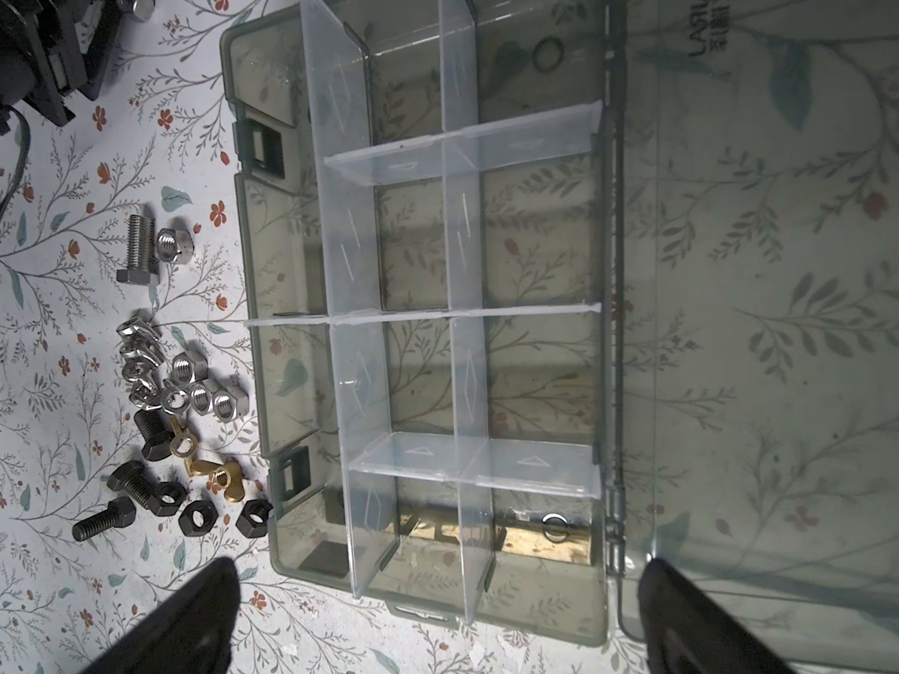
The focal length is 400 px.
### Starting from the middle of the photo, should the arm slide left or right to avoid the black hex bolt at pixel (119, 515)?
right

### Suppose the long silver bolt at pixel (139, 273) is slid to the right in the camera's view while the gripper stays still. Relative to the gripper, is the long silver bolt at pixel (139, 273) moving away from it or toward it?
toward it

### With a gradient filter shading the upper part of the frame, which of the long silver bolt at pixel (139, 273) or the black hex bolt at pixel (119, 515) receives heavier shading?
the long silver bolt

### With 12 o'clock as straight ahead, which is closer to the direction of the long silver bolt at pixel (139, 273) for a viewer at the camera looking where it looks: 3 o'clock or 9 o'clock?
9 o'clock

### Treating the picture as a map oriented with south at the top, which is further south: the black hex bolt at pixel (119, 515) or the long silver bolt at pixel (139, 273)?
the long silver bolt

